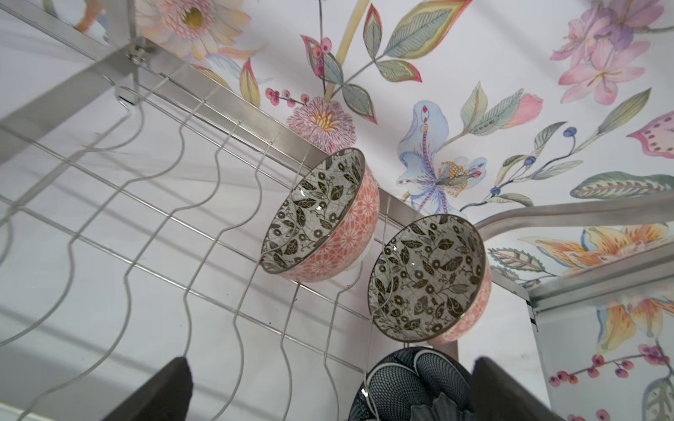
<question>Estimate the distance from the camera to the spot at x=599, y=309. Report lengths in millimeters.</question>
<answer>452 mm.</answer>
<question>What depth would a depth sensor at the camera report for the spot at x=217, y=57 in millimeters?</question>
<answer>327 mm.</answer>
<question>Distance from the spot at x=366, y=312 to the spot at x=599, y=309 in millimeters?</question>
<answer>401 mm.</answer>
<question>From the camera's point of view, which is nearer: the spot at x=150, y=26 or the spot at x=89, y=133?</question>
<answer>The spot at x=89, y=133.</answer>
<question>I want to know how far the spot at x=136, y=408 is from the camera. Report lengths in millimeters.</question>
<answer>69 mm.</answer>
